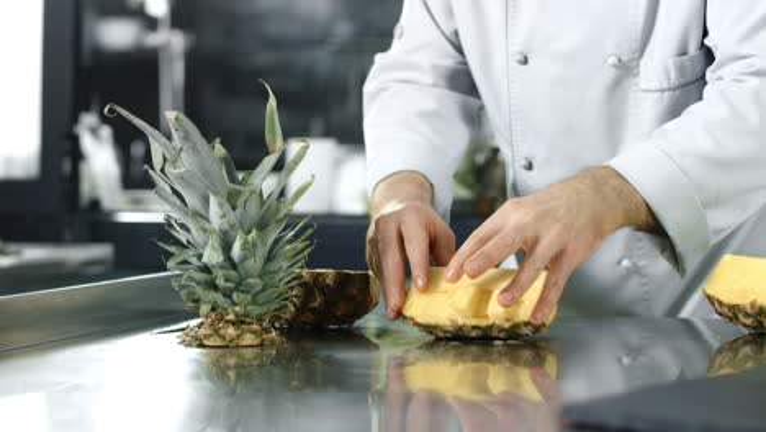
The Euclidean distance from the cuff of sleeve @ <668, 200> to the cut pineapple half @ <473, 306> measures 0.23 m.
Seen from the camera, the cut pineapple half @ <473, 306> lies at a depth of 1.38 m.
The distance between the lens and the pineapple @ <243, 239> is 1.35 m.
